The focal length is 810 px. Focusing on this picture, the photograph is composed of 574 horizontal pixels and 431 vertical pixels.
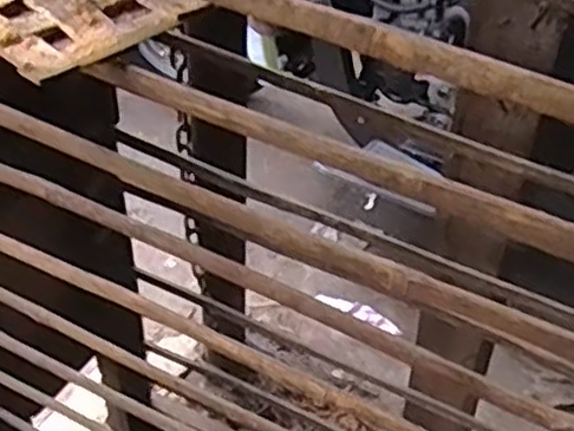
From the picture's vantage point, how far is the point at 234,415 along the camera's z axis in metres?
1.62

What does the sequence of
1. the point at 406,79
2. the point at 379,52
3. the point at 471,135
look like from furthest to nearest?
the point at 406,79 > the point at 471,135 > the point at 379,52

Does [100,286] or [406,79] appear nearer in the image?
[100,286]

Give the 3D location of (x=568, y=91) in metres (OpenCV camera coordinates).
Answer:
(0.163, -0.072, 0.474)

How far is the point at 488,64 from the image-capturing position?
491 millimetres

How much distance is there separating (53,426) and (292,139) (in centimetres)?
120.1

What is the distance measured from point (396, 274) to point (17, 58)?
1.068 feet

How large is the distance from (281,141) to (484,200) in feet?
0.51

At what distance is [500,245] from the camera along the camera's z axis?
1.09 m

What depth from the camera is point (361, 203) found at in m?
2.16

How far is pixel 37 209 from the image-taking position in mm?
1173

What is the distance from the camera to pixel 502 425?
1.64 meters

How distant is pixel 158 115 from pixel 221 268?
3.574 ft

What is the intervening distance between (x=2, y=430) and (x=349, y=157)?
35.34 inches

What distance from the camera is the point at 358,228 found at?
107.4 cm

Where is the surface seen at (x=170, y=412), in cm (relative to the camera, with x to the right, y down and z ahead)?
(-23.3, 39.6, 159.9)

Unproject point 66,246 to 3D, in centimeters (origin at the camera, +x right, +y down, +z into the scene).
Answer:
(-34.2, 4.8, 125.0)

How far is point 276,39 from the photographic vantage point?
185.3 centimetres

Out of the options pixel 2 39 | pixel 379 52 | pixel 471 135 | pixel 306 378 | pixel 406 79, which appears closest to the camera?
pixel 379 52

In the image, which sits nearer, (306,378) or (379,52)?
(379,52)

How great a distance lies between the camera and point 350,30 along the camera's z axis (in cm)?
51.3

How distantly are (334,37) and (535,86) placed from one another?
12.8cm
